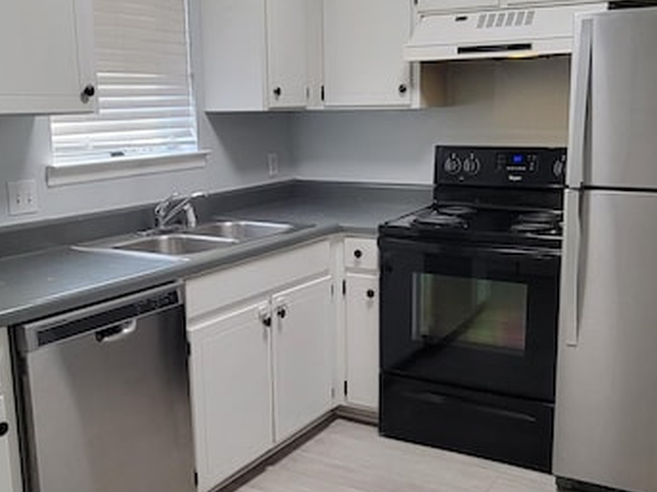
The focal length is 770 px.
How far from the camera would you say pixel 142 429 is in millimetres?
2356

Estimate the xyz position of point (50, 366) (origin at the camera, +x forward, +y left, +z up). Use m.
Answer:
(2.05, 0.74, -0.32)

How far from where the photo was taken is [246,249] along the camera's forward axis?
9.10ft

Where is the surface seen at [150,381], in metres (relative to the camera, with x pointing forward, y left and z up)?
(2.37, 0.55, -0.42)

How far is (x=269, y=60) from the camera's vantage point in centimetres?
338

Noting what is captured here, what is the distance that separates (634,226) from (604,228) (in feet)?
0.32

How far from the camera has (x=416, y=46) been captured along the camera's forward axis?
329 centimetres

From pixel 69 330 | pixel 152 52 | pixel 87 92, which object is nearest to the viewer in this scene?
pixel 69 330

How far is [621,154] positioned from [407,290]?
39.9 inches

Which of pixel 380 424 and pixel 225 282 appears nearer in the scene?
pixel 225 282

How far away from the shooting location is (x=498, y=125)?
11.7 feet

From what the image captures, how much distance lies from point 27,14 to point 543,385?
2.17m

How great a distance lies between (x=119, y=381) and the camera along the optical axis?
7.42 ft

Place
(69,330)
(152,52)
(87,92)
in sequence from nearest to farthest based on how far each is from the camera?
(69,330), (87,92), (152,52)

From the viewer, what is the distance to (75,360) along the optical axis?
2.11 metres

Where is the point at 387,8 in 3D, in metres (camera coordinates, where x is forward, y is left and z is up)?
(3.45, -0.26, 1.04)

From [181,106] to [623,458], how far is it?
229 centimetres

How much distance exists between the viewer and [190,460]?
257cm

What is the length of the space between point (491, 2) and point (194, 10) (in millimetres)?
1276

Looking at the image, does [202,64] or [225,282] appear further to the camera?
[202,64]

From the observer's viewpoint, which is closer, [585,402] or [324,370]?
[585,402]

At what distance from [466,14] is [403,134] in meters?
0.72

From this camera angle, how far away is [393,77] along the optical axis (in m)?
3.49
